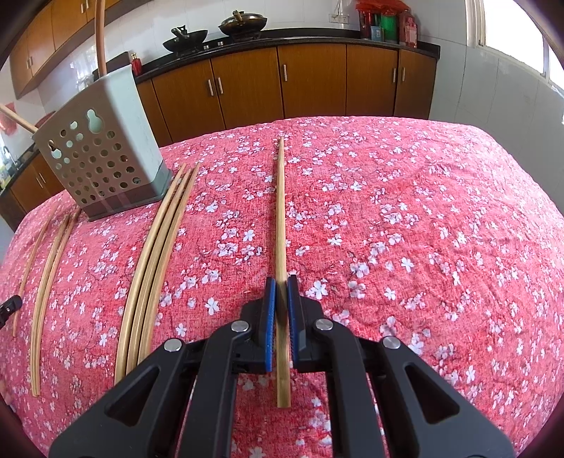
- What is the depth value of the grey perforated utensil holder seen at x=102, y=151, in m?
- 0.143 m.
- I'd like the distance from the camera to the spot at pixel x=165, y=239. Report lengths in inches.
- 6.5 in.
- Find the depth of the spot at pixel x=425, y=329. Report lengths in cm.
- 9.8 cm.
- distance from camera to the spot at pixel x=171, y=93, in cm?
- 98.7 cm.
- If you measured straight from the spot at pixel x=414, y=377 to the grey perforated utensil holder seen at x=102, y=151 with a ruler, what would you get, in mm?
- 262 mm.
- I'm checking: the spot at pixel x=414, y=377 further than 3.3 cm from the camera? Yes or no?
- Yes.
